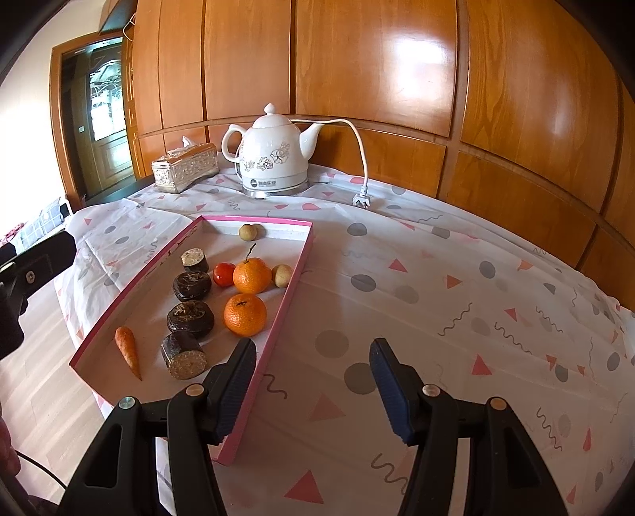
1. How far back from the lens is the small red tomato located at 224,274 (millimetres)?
Somewhere near 250 millimetres.
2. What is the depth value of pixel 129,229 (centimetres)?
I'd say 40.1 centimetres.
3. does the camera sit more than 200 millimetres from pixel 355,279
Yes.
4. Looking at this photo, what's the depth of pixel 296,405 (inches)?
Estimated at 6.6 inches.
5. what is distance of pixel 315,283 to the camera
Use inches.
Roughly 10.8 inches.
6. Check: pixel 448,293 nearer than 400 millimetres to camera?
Yes.
